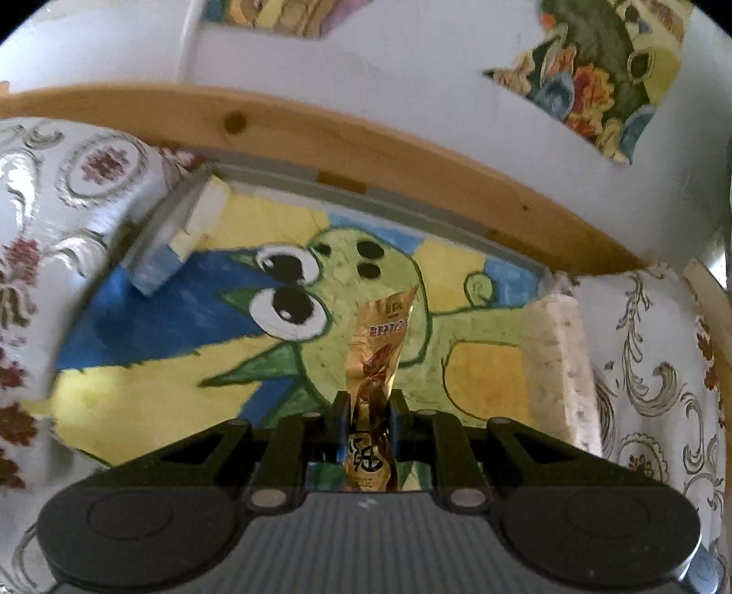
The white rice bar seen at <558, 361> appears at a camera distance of 17 cm.
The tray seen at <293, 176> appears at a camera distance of 28 cm.
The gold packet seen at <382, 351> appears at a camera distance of 14 cm.
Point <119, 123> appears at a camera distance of 21 cm.
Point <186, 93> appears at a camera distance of 21 cm.
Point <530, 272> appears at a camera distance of 32 cm.
